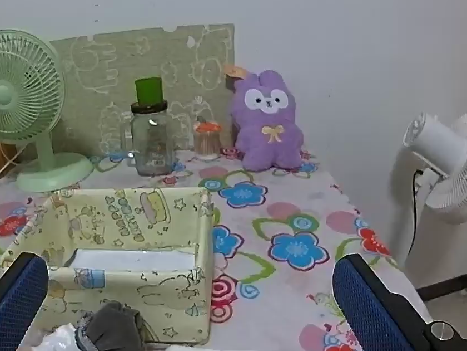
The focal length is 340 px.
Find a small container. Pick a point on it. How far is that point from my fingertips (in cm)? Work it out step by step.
Where the fingertips would meet: at (193, 252), depth ≈ 12.9 cm
Small container: at (151, 140), depth ≈ 64.9 cm
Forward = object depth − fingertip depth = 64.9 − 12.9 = 52.0 cm
Right of the fingertips ≈ -7.5 cm
Down from the fingertips ≈ -7.1 cm
Straight-line distance = √(forward² + right² + down²) = √(52.0² + (-7.5)² + (-7.1)²) = 53.0 cm
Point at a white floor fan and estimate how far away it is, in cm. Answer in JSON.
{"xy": [466, 157], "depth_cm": 58.9}
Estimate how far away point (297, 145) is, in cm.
65.4
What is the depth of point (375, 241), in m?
0.414
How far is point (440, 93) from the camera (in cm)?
74.5
